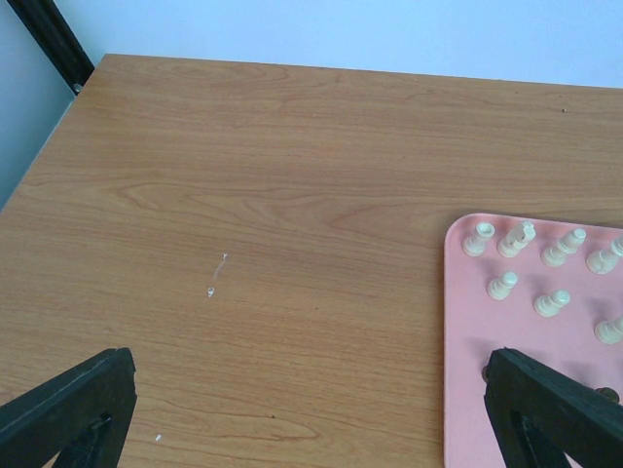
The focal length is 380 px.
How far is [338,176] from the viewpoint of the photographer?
1.179ft

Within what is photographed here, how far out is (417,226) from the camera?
1.081ft

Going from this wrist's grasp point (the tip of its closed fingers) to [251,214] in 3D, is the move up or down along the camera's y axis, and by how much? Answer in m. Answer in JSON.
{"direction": "up", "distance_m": 0.053}

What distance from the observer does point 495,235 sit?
12.53 inches

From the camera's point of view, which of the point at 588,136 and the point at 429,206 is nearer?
the point at 429,206

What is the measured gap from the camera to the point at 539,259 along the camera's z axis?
0.307 m

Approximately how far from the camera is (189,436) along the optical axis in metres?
0.254

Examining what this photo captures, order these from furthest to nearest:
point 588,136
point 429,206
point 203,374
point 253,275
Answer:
1. point 588,136
2. point 429,206
3. point 253,275
4. point 203,374

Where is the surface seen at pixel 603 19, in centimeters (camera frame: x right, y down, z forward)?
(27.7, -20.3, 35.5)

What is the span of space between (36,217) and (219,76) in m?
0.242

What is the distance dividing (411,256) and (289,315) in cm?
11.1

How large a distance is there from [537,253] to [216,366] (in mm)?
270

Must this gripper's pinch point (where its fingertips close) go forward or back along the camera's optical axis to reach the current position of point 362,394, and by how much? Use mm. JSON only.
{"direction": "forward", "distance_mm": 168}

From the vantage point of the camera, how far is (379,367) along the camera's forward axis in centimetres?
27.2

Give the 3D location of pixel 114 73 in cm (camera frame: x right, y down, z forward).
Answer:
(-23.1, -19.4, 45.1)

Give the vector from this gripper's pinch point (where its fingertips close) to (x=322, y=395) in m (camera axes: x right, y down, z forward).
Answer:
(0.010, 0.076, 0.169)

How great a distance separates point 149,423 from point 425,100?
0.391m

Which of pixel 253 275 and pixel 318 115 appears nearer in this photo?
pixel 253 275

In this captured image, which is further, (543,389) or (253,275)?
(253,275)

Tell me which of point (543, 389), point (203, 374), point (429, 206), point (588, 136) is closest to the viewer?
point (543, 389)

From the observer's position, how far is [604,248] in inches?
12.07

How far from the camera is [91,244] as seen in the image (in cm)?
33.2

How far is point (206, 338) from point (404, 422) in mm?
153

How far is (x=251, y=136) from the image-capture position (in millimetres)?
390

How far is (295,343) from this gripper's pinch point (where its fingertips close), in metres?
0.193

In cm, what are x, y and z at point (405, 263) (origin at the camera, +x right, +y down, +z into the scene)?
(8.0, 2.3, 31.2)

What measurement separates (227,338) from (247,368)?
2.7 centimetres
